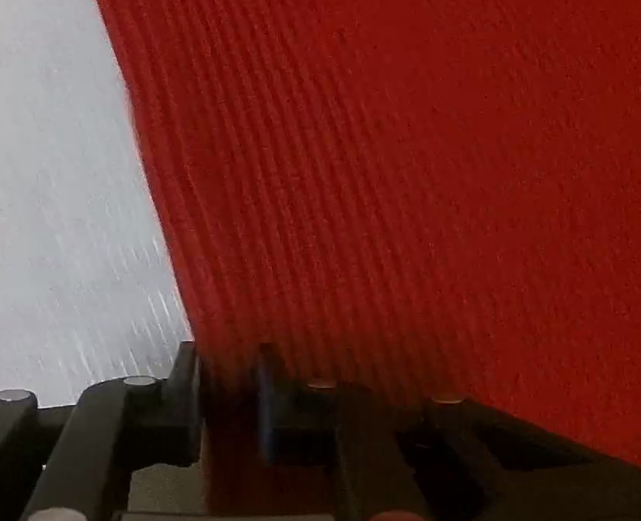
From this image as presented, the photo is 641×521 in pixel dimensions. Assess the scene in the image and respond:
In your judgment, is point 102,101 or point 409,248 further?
point 102,101

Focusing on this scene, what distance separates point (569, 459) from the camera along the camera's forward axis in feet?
0.263

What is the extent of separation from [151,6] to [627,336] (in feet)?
0.650

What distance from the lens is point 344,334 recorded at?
0.544ft

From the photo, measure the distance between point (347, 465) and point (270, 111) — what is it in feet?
0.396

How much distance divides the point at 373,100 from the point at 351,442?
122 millimetres

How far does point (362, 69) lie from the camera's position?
18.0cm

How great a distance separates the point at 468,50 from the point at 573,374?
11.5 cm

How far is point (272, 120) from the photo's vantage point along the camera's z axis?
171 mm

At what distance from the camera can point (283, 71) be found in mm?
174

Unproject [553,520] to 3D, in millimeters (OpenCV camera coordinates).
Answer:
(30, 32, 63)

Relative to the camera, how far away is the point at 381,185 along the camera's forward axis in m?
0.175

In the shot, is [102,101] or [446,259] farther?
[102,101]

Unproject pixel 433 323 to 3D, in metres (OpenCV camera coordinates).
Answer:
(0.034, 0.019, 0.172)

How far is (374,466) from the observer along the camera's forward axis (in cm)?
7.8

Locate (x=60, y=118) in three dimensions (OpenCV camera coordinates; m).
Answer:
(-0.099, -0.054, 0.202)

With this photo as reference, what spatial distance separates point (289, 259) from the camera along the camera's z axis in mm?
167

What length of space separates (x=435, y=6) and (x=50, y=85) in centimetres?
15.1

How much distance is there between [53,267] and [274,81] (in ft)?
0.339

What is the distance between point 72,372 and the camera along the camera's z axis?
7.42 inches
